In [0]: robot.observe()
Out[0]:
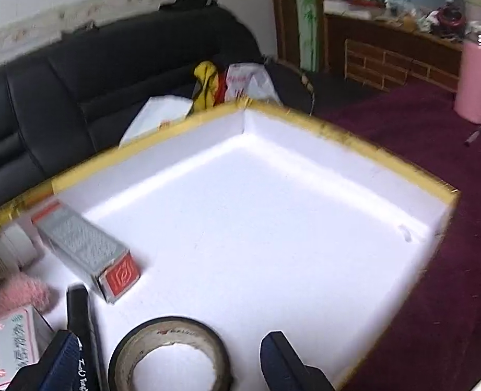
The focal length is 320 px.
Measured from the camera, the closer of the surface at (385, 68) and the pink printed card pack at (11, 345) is the pink printed card pack at (11, 345).
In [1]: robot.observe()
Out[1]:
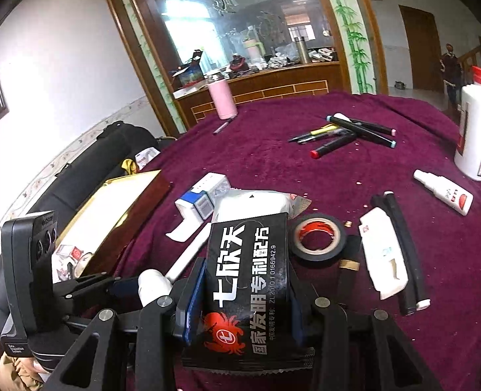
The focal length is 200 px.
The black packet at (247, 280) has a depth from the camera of 0.091 metres.
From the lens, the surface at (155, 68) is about 1.383 metres away.
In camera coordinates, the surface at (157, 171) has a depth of 0.366 metres.
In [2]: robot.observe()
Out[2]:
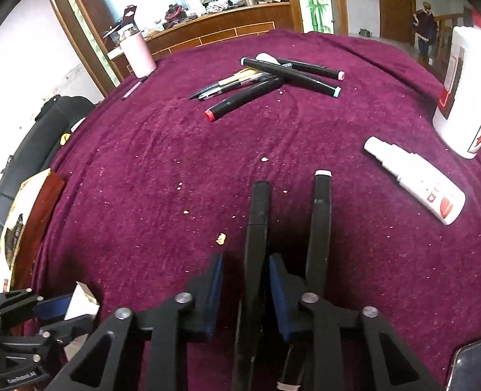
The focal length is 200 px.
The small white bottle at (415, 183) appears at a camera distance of 0.110 metres.
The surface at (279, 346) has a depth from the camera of 0.094 metres.
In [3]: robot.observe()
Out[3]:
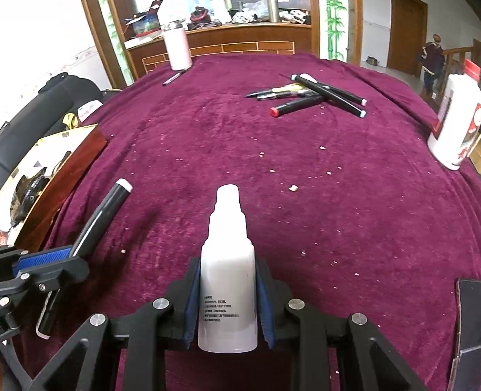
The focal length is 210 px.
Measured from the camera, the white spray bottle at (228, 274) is 0.097 metres away.
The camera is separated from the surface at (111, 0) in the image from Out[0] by 1.064 metres.
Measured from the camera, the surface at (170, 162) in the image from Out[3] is 0.259 metres away.
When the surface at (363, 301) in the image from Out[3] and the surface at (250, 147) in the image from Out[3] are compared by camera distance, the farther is the surface at (250, 147) in the image from Out[3].
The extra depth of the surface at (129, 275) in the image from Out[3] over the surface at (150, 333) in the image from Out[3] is 0.106 metres.
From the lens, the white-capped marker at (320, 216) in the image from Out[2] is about 0.121 metres away.
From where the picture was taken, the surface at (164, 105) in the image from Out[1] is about 1.621 metres away.
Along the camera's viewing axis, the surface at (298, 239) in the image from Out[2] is 0.130 metres out.
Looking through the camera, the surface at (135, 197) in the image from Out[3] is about 0.224 metres away.
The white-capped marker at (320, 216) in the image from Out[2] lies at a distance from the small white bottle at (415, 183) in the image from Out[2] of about 0.084 metres.
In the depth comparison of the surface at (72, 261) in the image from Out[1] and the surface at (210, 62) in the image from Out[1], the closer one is the surface at (72, 261) in the image from Out[1].
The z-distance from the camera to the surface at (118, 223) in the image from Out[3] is 0.202 metres.
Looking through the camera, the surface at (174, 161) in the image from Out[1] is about 0.512 metres away.
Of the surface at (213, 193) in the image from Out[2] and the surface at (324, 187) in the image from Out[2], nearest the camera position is the surface at (324, 187) in the image from Out[2].
